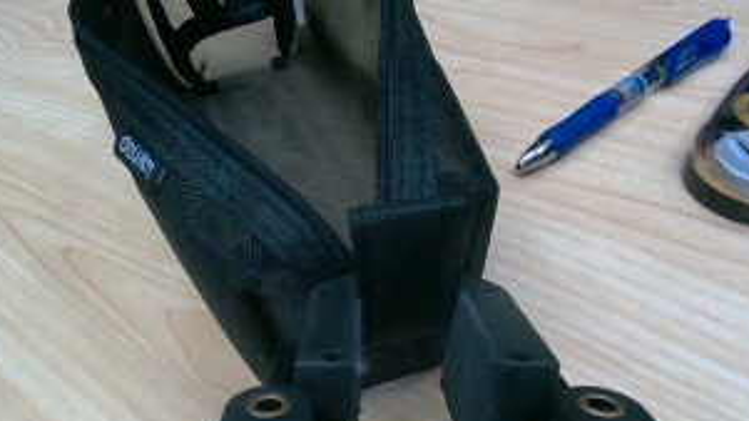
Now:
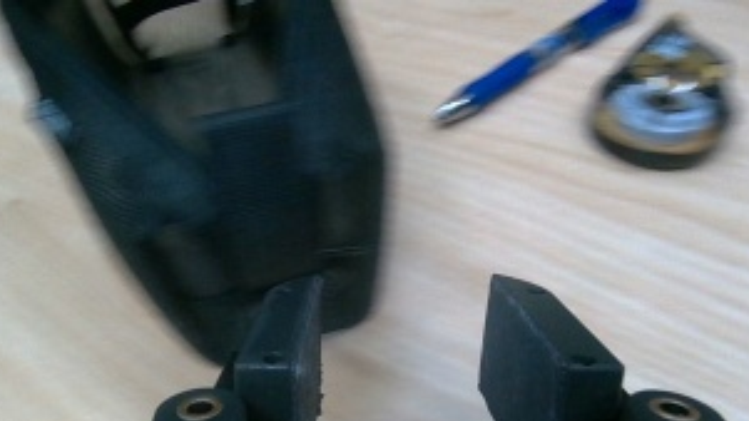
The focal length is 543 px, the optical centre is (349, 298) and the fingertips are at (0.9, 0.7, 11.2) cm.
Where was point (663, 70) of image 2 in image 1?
out of view
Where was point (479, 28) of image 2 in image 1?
[548, 63]
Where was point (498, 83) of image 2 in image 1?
[583, 126]
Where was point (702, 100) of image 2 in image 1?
out of view
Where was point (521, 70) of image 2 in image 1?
[608, 113]
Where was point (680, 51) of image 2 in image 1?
out of view
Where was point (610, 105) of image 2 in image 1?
[713, 155]
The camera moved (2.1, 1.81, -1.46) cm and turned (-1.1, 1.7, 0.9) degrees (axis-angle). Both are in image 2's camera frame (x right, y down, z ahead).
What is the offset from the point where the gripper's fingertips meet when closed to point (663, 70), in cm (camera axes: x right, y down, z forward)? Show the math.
Match in image 1: out of view, so can't triangulate
Depth by eye: about 21.1 cm
Right of the camera = (x - centre x) * depth / focal length = (663 - 349) * 21.1 / 543 = 12.2 cm
Down from the camera = (y - centre y) * depth / focal length = (70 - 298) * 21.1 / 543 = -8.9 cm
Offset = (right, down, depth) - fingertips = (12.2, -8.9, 21.1) - (0.9, 0.7, 11.2) = (11.3, -9.6, 9.9) cm
Between the fingers? no
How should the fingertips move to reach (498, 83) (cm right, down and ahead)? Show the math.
Match in image 1: (583, 126)
Lens distortion: small
Without the rotation = (583, 126) rotated by (1.1, -1.7, -0.9) degrees = (563, 113)
Disparity in x = 563 - 498 = 65 px
Pixels from centre = 563 - 349 = 214 px
Depth = (focal length * move right - pixels from centre * move ahead) / disparity = (543 * 2.1 - 214 * (-1.46)) / 65 = (1140.3 - (-312.44)) / 65 = 1452.74 / 65 = 22.3 cm
Right of the camera = (x - centre x) * depth / focal length = (498 - 349) * 22.3 / 543 = 6.1 cm
Down from the camera = (y - centre y) * depth / focal length = (83 - 298) * 22.3 / 543 = -8.8 cm
Offset = (right, down, depth) - fingertips = (6.1, -8.8, 22.3) - (0.9, 0.7, 11.2) = (5.2, -9.5, 11.1) cm
Between the fingers? no
